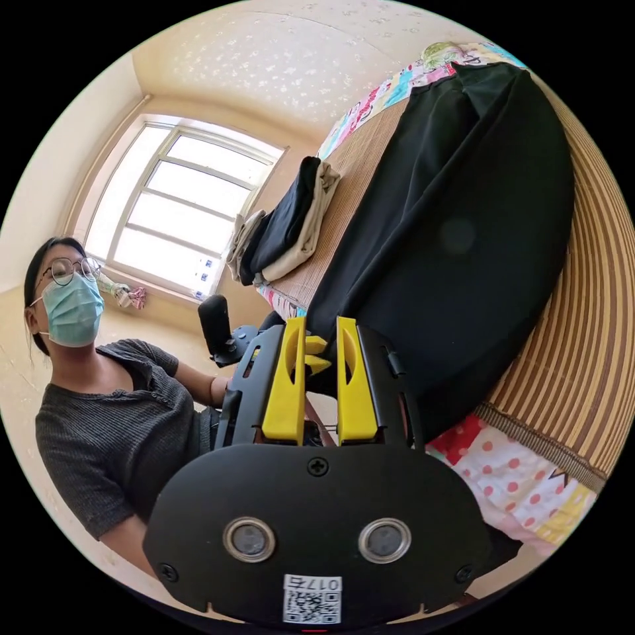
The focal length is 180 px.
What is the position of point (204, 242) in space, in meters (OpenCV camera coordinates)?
(-1.463, -1.108, 1.978)

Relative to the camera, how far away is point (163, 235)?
5.531ft

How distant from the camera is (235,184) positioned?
74.17 inches

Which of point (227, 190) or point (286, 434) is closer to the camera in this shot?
point (286, 434)

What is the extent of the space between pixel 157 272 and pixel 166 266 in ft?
0.515

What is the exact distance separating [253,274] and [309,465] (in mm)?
955

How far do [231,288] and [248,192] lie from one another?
132.7cm

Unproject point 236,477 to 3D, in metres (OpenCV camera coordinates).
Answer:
(-0.024, 0.044, 0.040)

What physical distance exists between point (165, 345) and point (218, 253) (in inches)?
51.83

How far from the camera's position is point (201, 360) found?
1.924 meters

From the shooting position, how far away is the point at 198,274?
2.056m

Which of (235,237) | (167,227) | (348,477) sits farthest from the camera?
(167,227)

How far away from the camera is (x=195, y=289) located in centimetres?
209.8

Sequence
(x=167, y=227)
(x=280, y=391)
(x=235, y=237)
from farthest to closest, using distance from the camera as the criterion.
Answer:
(x=167, y=227), (x=235, y=237), (x=280, y=391)

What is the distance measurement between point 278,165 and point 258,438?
2.650 metres

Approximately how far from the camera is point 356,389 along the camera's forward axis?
75 mm

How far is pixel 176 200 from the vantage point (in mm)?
1626

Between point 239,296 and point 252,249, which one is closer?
point 252,249

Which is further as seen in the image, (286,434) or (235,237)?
(235,237)

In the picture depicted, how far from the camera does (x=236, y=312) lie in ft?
7.445

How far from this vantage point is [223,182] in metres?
1.802

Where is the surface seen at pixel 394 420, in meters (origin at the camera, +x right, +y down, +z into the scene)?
(0.030, 0.036, 0.063)

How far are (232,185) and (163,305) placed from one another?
5.970ft
